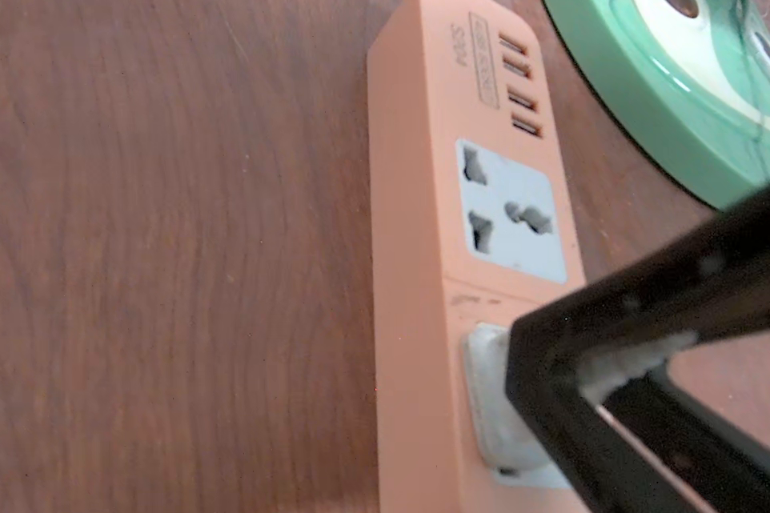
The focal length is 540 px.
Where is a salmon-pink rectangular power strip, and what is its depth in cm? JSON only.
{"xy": [477, 255], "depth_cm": 12.2}
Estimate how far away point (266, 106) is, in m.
0.145
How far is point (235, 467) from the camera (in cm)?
11.0
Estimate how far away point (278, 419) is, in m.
0.118
